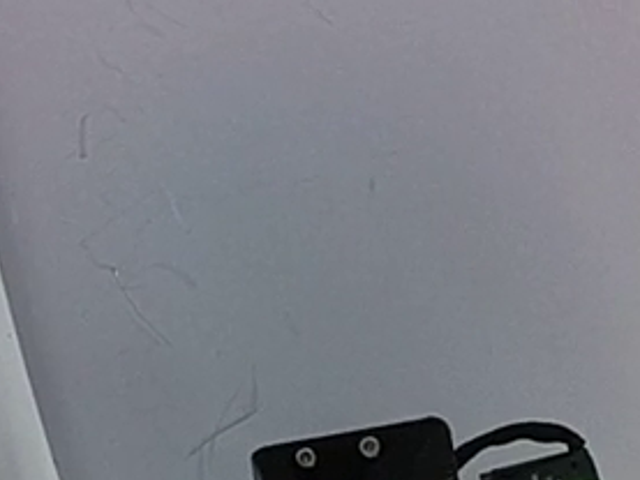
Estimate the camera's range to pixel (x=271, y=208). Give it in centimetres. No need to be exact.
It's about 77 cm away.
Camera-to-pixel (x=273, y=81) range? Give it in centimetres. No need to be exact.
Roughly 76 cm from the viewpoint.
Quick one: depth of pixel (x=361, y=474)? Give it in centimetres. No need to be exact.
24 cm, roughly.
Now find how far pixel (x=112, y=402) is from pixel (x=361, y=474). Give it in centimetres. No need to be exact.
Straight line: 61 cm.
depth of pixel (x=486, y=250)
Give it in centimetres. No need to be exact.
Around 76 cm.
